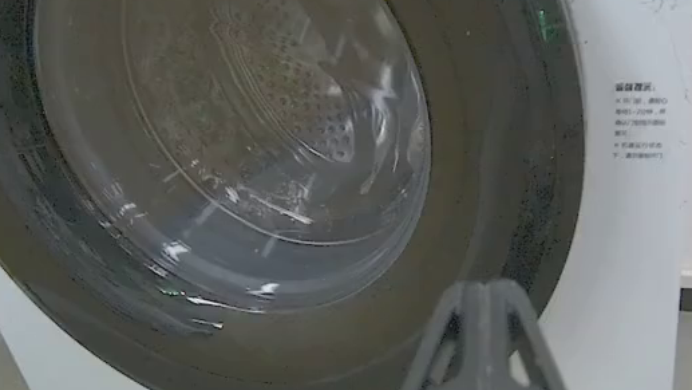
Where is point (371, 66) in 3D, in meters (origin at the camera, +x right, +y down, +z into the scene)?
(0.019, -0.088, 0.467)

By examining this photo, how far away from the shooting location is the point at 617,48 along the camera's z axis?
0.356 m

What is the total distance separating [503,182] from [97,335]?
1.254 ft

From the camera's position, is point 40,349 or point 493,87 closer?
point 493,87

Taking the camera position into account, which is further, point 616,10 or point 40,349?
point 40,349

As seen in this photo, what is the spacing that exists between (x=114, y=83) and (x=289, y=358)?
0.249 meters

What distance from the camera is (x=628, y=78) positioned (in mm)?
359

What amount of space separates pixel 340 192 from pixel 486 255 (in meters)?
0.149

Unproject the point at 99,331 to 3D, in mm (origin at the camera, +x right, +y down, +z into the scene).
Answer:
(-202, 115, 580)

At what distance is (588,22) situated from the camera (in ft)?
1.173

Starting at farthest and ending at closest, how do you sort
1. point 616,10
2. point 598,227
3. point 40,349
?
point 40,349, point 598,227, point 616,10

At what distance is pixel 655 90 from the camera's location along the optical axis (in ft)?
1.165

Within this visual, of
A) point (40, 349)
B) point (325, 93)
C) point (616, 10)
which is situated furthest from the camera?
point (40, 349)

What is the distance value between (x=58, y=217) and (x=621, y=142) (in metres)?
0.434

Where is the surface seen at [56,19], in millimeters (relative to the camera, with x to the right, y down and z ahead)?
(-203, -123, 525)

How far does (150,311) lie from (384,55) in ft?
0.928

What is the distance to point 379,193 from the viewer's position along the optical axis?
1.641 ft

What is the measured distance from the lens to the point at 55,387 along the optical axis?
2.266ft

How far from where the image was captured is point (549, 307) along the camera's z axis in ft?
1.441

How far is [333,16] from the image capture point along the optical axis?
1.513 feet

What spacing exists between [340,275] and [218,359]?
0.397 feet

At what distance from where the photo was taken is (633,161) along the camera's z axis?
1.229 feet
